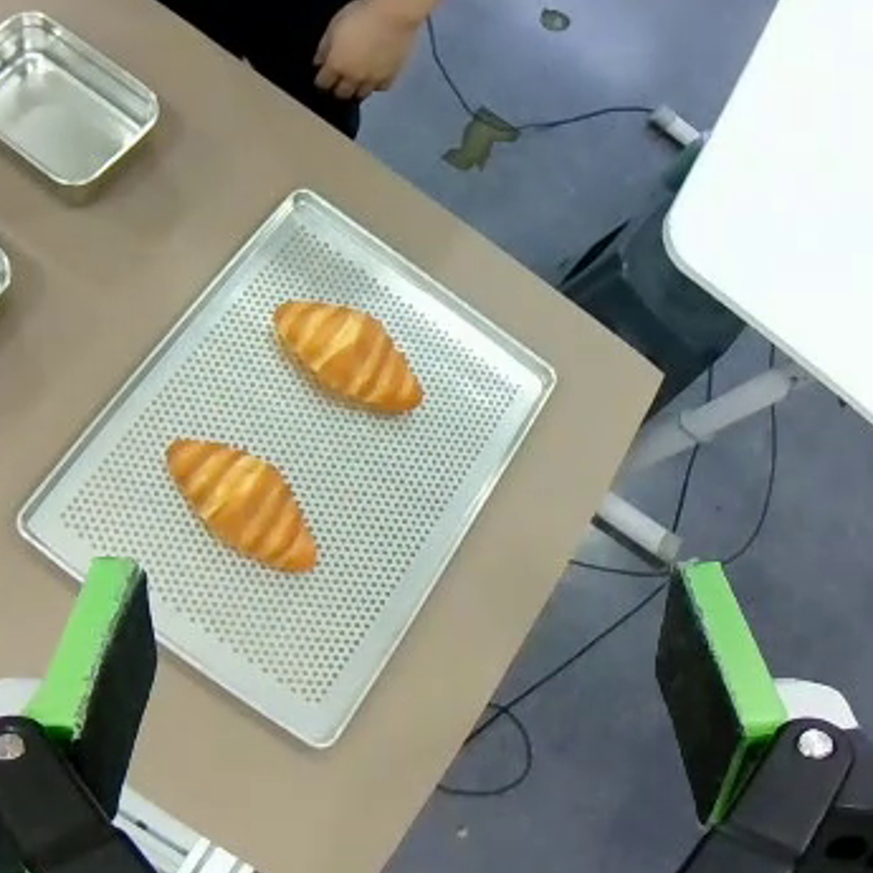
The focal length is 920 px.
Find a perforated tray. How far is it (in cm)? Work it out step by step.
Location: (393, 489)
Edge pixels: (152, 355), (442, 568)
Span in pixels = sqrt((442 - 152)**2 + (568 - 355)**2) = 360 px
Physical span ~ 30.6 cm
Distance = focal length * physical span / span in pixels = 920 * 30.6 / 360 = 78.2 cm
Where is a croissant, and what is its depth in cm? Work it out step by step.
Location: (241, 497)
Edge pixels: (168, 465), (313, 537)
Span in pixels = sqrt((313 - 168)**2 + (537 - 465)**2) = 162 px
Physical span ~ 12.9 cm
Distance = focal length * physical span / span in pixels = 920 * 12.9 / 162 = 73.3 cm
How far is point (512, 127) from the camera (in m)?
2.129
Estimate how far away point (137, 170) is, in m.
0.824
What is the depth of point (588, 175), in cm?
213.0
